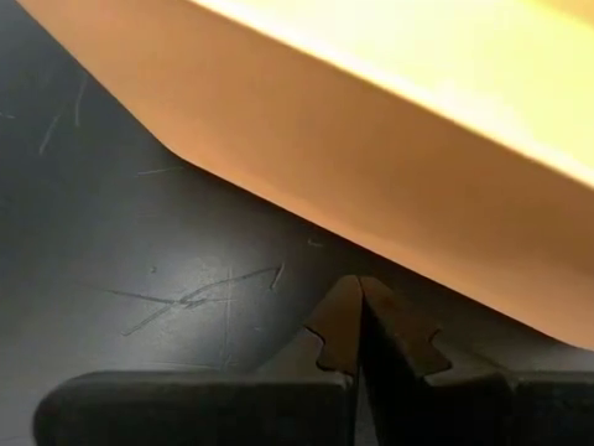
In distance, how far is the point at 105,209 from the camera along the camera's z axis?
0.166 m

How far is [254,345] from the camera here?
0.153 meters

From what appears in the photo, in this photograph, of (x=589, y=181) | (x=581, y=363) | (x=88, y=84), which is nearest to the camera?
(x=589, y=181)

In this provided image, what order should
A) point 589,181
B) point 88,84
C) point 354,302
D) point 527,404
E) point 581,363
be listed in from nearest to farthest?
1. point 527,404
2. point 589,181
3. point 354,302
4. point 581,363
5. point 88,84

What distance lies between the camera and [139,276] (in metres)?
0.158

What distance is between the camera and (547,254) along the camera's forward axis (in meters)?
0.083

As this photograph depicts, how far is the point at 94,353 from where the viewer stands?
0.149 m

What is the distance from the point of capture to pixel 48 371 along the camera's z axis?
14.6cm

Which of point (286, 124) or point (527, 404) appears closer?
point (527, 404)

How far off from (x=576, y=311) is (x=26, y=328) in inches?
7.14

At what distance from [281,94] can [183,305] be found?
4.11 inches

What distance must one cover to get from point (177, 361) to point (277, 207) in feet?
0.233

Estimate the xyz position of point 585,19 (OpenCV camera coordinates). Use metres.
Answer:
(0.148, -0.104, 0.196)

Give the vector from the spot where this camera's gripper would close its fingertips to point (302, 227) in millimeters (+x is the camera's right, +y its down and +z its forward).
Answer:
(-14, -18, 60)

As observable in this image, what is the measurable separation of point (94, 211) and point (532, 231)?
156 mm

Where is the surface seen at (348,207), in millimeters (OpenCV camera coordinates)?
(15, -5, 118)

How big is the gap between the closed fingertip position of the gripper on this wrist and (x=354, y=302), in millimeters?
23

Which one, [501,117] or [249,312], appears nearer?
[249,312]

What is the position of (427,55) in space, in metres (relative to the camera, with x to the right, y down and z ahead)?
(0.065, -0.083, 0.195)

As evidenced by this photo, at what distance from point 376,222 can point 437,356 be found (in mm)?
60

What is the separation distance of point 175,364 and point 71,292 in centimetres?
4.8

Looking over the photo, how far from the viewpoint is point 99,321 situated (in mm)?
152

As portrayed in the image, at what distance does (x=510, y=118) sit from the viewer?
0.617 feet

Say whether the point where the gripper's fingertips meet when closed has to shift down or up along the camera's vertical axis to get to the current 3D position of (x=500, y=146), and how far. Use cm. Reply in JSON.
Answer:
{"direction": "up", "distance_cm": 3.2}

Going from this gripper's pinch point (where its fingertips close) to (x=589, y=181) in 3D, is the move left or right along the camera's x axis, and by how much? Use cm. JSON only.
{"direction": "right", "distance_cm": 2.8}

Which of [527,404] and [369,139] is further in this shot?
[369,139]

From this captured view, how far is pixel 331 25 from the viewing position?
7.69 inches
